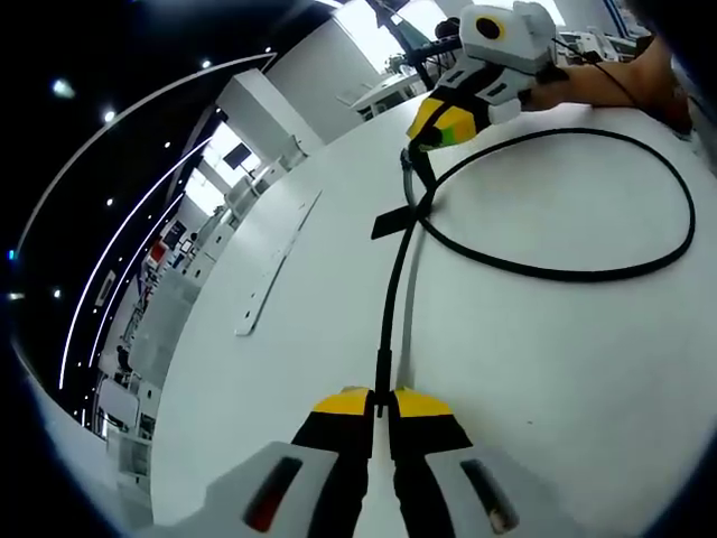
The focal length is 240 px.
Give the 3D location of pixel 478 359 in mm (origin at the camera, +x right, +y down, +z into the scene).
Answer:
(52, 43, 107)

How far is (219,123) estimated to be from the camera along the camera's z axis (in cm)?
398.8

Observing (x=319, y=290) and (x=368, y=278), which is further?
(x=319, y=290)

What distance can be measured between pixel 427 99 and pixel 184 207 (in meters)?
8.213

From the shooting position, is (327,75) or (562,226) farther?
(327,75)

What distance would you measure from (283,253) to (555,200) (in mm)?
336

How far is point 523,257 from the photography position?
12.3 centimetres

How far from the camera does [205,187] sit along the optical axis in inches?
211.05

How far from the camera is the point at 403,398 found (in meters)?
0.084

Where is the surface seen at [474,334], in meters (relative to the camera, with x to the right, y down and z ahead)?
(0.052, 0.032, 0.117)

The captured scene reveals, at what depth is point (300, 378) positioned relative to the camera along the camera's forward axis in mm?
169

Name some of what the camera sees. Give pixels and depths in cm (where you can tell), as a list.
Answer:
- white tabletop (538, 381): 8.2 cm
- long pale strip (275, 269): 31.8 cm
- black Velcro strap (394, 222): 21.7 cm
- charging cable (560, 269)

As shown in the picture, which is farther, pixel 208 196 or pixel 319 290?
pixel 208 196

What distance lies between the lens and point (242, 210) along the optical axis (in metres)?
2.142

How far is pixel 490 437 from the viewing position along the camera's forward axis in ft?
0.263

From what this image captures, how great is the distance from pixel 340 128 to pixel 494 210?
5276mm

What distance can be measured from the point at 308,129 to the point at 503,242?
4594 millimetres

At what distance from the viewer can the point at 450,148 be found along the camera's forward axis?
24.5 cm
